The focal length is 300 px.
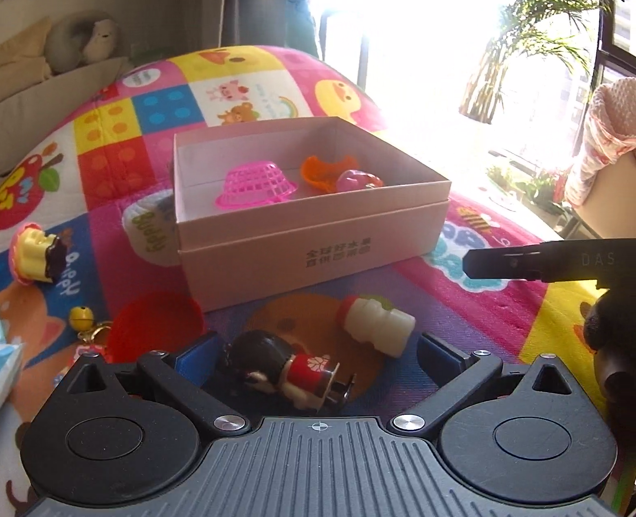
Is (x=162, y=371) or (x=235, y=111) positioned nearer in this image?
(x=162, y=371)

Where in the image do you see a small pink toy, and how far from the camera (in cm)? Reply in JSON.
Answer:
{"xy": [358, 179], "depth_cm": 24.4}

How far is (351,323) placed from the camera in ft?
0.574

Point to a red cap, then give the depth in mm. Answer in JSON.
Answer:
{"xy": [346, 310], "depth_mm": 180}

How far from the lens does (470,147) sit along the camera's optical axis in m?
1.564

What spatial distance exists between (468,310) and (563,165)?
1.626m

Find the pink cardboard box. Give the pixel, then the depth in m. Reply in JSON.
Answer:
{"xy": [313, 247], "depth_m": 0.192}

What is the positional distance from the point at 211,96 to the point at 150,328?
0.410 metres

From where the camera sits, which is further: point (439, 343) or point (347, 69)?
point (347, 69)

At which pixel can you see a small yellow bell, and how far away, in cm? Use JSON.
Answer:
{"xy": [82, 317], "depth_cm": 15.5}

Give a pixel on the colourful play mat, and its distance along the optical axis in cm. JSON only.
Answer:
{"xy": [500, 313], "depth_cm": 20.3}

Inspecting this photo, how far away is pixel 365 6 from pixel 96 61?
2.438 metres

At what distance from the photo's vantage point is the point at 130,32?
80.3cm

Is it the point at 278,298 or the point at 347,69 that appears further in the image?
the point at 347,69

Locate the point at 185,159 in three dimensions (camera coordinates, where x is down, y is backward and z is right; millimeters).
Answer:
(-107, -296, -144)

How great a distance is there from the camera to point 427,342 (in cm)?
12.1

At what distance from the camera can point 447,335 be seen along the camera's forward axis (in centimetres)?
18.8

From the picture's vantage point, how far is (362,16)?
2.170 meters

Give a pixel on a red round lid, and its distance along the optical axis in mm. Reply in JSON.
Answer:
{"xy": [154, 325], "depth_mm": 167}

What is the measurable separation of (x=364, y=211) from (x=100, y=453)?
0.185m

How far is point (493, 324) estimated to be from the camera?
0.639 ft

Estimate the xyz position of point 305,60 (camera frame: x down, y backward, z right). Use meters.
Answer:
(-0.428, -0.559, -0.028)

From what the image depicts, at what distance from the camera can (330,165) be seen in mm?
316
